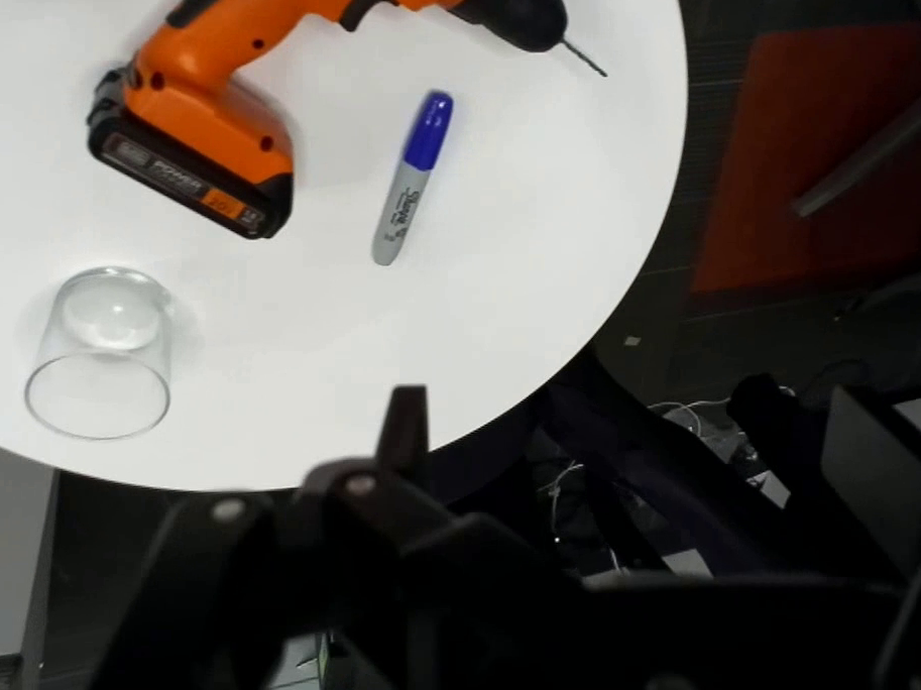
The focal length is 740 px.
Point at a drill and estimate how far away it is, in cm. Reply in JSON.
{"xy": [186, 133], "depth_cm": 39.3}
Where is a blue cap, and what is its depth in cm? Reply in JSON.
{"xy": [437, 108], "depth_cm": 47.1}
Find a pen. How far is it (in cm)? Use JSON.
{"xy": [420, 158], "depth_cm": 48.6}
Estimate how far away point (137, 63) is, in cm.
38.0
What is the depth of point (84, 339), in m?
0.45
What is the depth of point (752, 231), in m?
1.76
